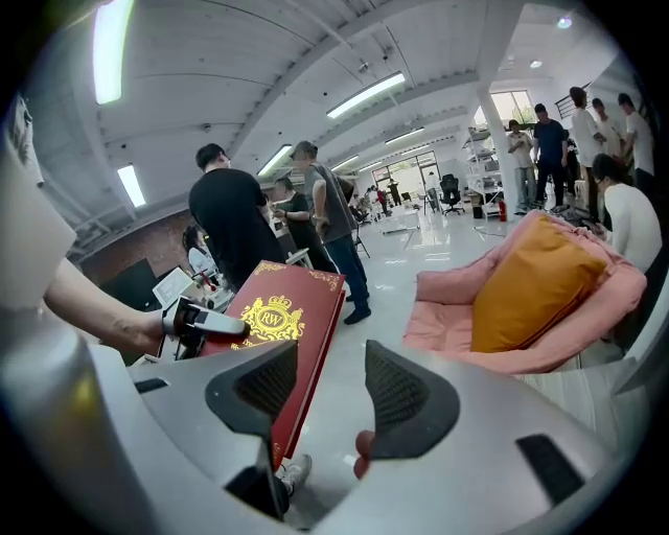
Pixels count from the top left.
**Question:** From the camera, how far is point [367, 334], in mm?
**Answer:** Approximately 1314mm

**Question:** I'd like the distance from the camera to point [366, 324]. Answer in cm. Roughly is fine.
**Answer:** Approximately 144cm

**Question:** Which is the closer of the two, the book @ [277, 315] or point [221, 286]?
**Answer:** The book @ [277, 315]

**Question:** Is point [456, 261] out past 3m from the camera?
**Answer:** No

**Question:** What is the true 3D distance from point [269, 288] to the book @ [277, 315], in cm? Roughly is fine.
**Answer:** Approximately 5cm

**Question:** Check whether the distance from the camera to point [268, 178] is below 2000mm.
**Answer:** No

